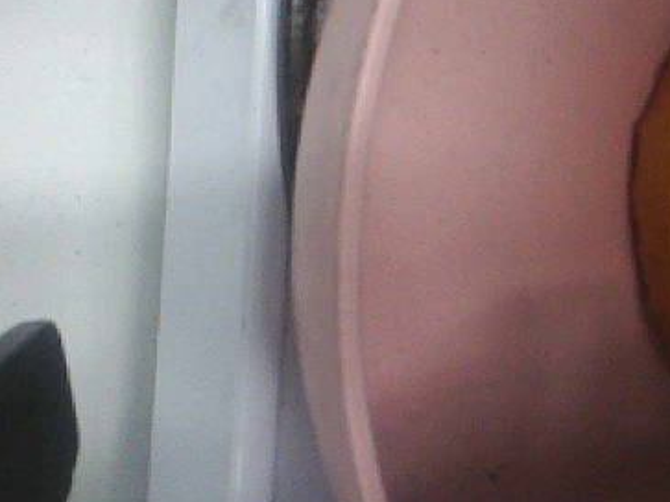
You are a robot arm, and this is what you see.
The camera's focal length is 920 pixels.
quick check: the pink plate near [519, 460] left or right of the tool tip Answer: From what I can see, right.
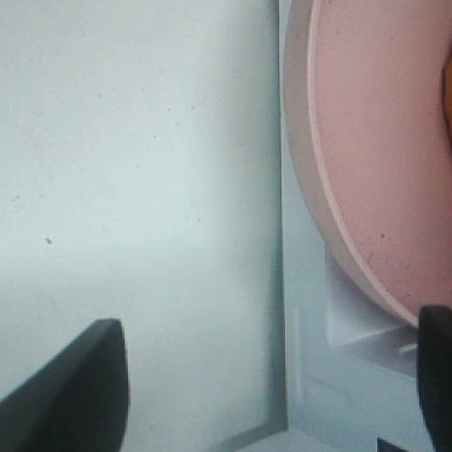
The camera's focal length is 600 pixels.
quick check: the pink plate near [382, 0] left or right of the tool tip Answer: From what I can see, right.
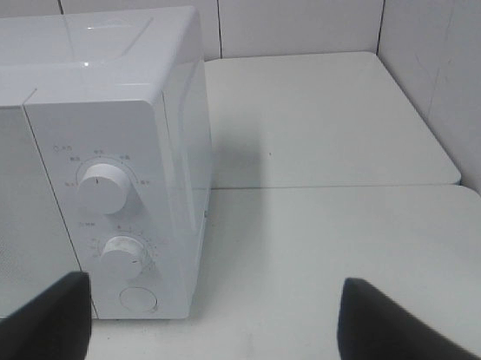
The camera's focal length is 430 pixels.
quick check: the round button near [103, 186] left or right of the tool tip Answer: From what I can see, left.
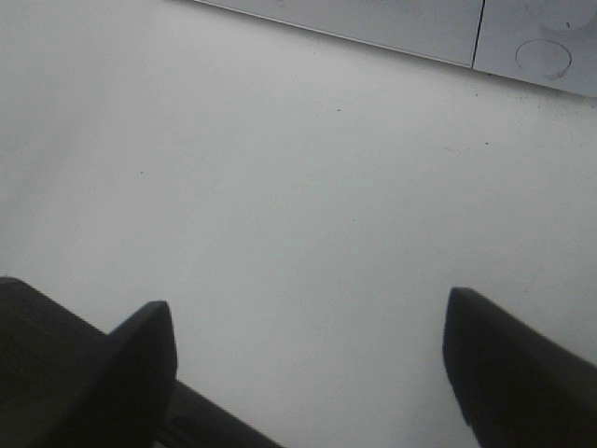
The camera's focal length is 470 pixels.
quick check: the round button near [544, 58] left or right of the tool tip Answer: From what I can see, right.
